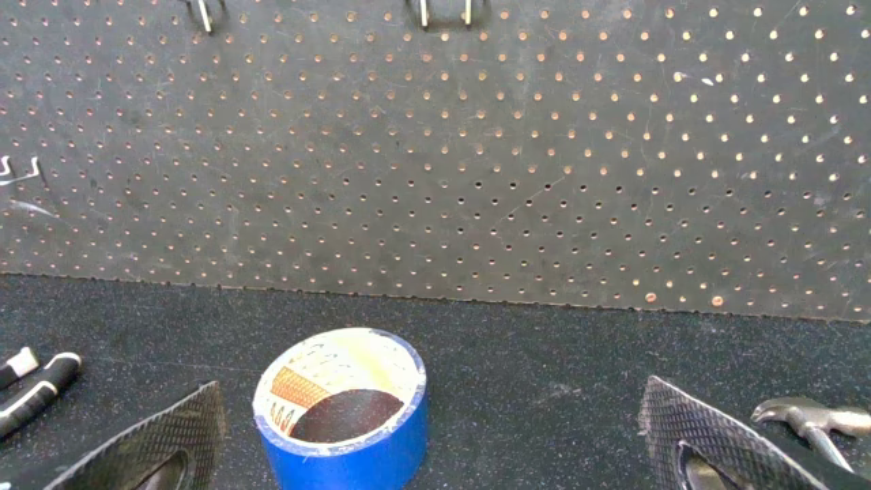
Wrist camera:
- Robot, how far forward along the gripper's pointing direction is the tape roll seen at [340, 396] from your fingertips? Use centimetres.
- Approx. 13.6cm.
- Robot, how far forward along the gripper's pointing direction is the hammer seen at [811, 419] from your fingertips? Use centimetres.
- Approx. 11.1cm.
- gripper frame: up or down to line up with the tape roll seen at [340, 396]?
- Move down.
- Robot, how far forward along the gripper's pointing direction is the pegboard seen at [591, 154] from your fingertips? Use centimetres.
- Approx. 23.7cm.
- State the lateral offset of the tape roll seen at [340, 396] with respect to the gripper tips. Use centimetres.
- 6.3cm left, more or less.
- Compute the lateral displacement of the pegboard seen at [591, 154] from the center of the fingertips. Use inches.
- Just about 4.2in right.
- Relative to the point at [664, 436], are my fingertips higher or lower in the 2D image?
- In the 2D image, the fingertips appear higher than the point at [664, 436].
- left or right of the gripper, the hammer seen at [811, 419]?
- I'd say right.
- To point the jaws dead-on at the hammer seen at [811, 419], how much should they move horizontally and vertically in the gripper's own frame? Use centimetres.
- Move the gripper 21.8cm right and 13.6cm down.
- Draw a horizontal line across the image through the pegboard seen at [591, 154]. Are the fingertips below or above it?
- The fingertips appear below the pegboard seen at [591, 154] in the image.
